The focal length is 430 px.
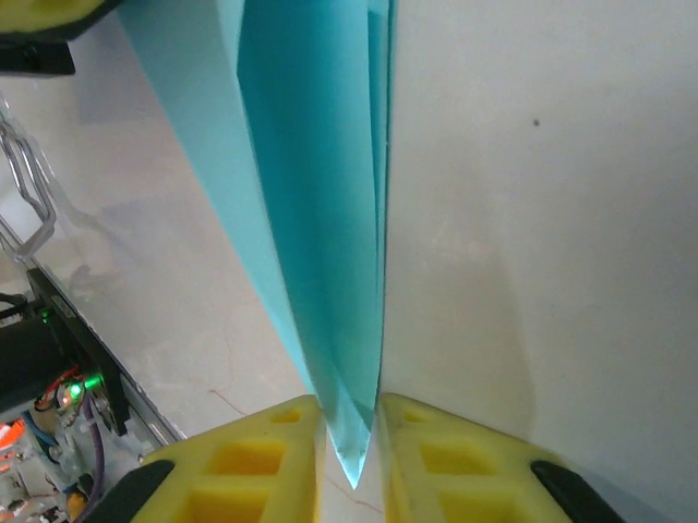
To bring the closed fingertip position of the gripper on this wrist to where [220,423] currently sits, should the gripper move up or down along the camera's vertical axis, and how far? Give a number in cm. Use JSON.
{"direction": "down", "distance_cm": 3.2}

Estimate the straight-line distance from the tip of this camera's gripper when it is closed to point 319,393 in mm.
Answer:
11

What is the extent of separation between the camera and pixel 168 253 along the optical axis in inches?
6.12

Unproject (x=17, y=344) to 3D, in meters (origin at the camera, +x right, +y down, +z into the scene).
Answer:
(-0.248, 0.063, 0.320)

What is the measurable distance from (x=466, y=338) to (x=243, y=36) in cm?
7.0

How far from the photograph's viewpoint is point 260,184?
0.096 m

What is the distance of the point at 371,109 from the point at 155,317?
161 mm

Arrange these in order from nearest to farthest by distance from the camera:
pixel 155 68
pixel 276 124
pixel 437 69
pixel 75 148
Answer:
1. pixel 437 69
2. pixel 276 124
3. pixel 155 68
4. pixel 75 148

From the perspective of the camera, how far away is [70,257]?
0.284 m

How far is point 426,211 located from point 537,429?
0.039 meters

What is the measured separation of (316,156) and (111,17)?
9.9cm

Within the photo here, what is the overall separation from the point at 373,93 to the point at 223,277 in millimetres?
82

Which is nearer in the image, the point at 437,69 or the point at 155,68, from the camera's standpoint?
the point at 437,69

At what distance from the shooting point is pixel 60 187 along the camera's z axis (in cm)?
24.3

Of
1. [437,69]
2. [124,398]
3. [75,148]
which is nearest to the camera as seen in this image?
[437,69]

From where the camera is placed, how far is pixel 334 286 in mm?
88

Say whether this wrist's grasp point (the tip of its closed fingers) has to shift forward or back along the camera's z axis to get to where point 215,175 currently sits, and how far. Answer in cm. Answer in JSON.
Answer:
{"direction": "forward", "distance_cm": 2.0}

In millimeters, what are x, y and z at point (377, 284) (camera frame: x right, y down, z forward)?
(6, 4, 80)

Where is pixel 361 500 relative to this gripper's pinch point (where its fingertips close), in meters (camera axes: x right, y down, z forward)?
(0.003, 0.030, 0.019)

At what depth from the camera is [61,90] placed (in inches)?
7.30

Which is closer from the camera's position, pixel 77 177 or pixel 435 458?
pixel 435 458

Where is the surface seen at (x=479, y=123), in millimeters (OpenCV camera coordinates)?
(18, -19, 59)

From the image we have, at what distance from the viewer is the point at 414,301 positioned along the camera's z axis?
0.078m

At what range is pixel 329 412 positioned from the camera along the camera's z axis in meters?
0.102

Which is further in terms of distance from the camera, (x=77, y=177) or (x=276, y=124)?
(x=77, y=177)

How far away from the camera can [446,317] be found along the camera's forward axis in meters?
0.074

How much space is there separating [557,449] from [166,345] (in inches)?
6.75
